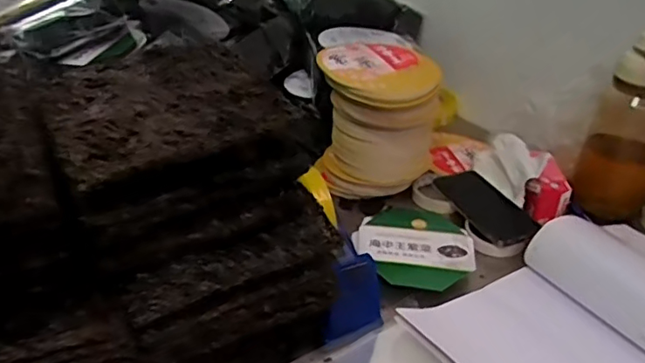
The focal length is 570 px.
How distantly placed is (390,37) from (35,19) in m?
0.540

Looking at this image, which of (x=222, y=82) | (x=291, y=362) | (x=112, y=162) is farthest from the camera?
(x=291, y=362)

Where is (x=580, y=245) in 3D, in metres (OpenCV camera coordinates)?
(0.291, 0.072, 0.637)

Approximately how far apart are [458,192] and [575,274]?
0.862 ft

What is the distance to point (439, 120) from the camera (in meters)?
1.023

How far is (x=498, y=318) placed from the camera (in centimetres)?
60.9

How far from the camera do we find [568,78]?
0.808m

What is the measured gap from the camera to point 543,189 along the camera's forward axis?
29.66 inches

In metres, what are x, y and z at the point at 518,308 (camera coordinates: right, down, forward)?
(0.216, 0.141, 0.626)

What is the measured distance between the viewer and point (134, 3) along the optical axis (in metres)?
0.966

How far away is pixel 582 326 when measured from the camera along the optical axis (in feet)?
2.013

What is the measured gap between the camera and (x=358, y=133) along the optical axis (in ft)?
2.451

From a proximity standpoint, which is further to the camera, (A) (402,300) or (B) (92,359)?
(A) (402,300)

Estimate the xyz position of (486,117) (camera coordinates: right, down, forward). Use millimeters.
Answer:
(294, -115, 1019)

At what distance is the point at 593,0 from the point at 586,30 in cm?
3.8

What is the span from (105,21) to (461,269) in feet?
2.037

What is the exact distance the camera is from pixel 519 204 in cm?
76.3

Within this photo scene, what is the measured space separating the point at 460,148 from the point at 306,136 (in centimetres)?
25.2

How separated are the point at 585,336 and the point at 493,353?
0.345 feet

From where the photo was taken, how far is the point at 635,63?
675 millimetres

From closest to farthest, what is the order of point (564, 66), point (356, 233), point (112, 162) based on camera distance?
point (112, 162) < point (356, 233) < point (564, 66)

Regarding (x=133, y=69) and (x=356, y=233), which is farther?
(x=356, y=233)

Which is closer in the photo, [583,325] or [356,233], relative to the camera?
[583,325]
